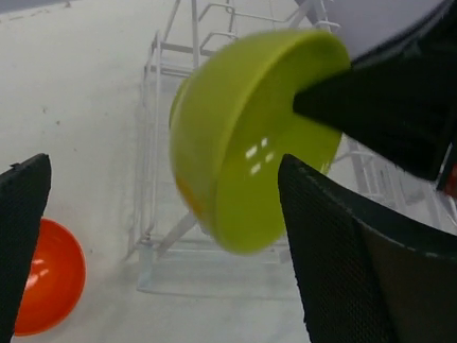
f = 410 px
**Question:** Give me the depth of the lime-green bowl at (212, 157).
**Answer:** approx. 168 millimeters

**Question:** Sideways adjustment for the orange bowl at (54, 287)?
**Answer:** 133 millimeters to the left

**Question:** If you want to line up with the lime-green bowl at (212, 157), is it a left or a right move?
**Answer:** right

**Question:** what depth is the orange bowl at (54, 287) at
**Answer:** approx. 454 millimeters

